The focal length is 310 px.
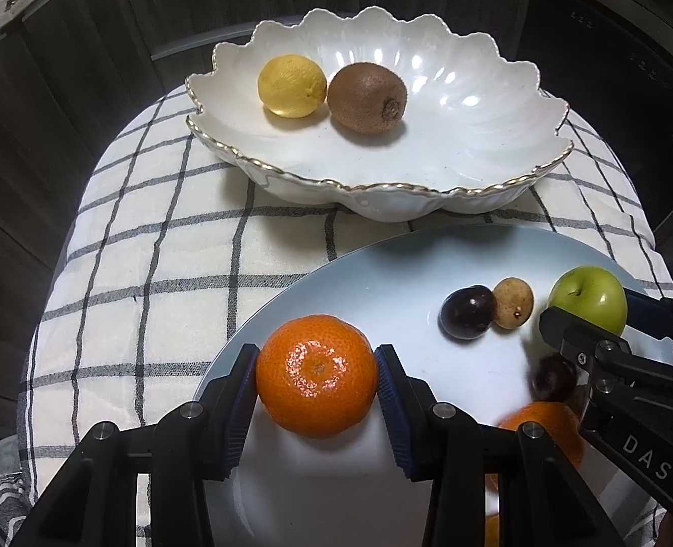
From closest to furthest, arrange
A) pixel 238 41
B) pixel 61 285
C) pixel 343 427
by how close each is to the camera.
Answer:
pixel 343 427
pixel 61 285
pixel 238 41

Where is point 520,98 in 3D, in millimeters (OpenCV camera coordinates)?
(164, -152, 205)

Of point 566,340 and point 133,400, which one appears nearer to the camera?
point 566,340

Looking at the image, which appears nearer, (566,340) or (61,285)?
(566,340)

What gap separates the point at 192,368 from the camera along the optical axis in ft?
0.504

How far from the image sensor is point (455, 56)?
0.245 meters

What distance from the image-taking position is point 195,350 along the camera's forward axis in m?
0.159

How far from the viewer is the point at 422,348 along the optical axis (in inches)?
6.11

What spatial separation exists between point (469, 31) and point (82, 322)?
0.972 meters

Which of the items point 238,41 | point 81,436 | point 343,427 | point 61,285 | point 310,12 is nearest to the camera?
point 343,427

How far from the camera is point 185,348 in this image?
159 mm

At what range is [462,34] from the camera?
600mm

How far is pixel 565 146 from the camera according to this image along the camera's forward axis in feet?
0.461

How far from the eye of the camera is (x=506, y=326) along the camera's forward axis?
14.7cm

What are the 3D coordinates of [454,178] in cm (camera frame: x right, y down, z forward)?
(8.4, -6.7, 20.3)

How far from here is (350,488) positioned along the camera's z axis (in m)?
0.122

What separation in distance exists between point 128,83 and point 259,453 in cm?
97.4

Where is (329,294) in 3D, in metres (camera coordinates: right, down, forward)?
(-0.004, 0.011, 0.155)

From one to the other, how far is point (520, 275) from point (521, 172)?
64mm

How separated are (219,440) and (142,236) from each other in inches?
7.41

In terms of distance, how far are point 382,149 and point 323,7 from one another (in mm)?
643

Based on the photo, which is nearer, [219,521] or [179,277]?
[219,521]

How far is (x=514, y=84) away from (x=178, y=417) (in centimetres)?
32.4
